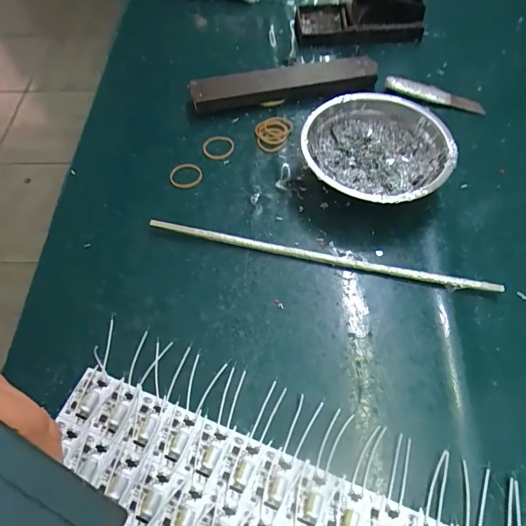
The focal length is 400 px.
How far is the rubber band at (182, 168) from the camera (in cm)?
36.7
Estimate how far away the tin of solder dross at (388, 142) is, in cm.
35.2
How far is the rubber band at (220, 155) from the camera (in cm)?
38.8
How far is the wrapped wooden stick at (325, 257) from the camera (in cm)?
31.8
